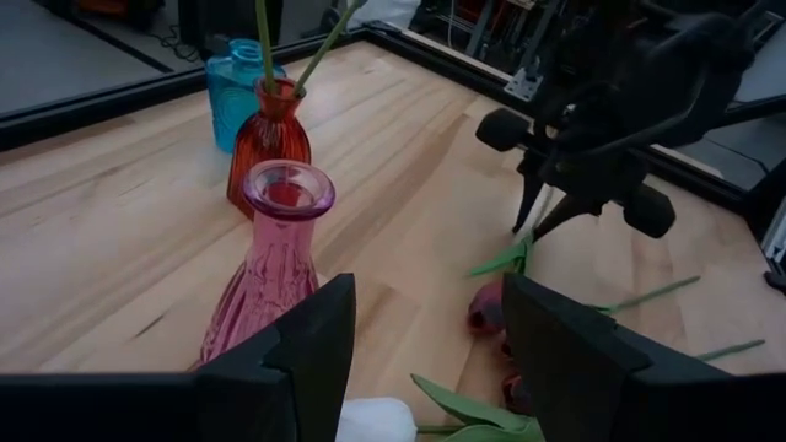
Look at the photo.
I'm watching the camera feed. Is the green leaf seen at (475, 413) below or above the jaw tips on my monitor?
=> below
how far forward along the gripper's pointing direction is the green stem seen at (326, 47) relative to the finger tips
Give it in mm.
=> 206 millimetres
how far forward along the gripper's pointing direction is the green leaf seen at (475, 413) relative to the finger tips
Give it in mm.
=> 90 millimetres
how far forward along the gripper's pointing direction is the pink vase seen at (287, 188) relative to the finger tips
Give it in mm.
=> 53 millimetres
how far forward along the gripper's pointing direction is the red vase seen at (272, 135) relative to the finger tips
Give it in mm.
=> 204 millimetres
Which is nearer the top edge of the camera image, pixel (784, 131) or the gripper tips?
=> pixel (784, 131)
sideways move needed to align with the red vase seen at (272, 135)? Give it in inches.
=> 4.1 inches to the left
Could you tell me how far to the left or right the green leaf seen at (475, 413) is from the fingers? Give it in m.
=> 0.038 metres to the right
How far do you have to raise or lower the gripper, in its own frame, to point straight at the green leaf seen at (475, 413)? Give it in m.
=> 0.134 metres down
